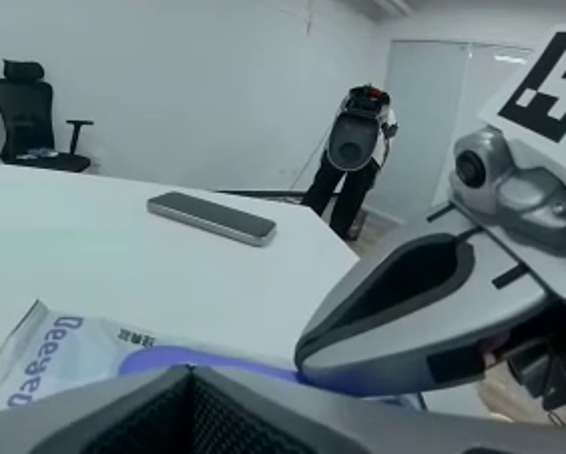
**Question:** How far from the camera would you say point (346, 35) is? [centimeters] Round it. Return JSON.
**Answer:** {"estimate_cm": 375}

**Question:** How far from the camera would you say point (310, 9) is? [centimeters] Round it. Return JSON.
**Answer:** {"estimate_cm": 321}

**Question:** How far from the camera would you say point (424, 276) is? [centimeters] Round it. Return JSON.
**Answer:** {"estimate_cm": 17}

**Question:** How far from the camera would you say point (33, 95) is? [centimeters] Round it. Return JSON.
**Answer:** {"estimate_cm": 162}

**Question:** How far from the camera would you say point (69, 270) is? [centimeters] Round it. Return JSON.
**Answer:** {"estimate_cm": 20}

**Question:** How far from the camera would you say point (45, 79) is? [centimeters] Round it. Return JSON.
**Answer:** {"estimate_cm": 171}

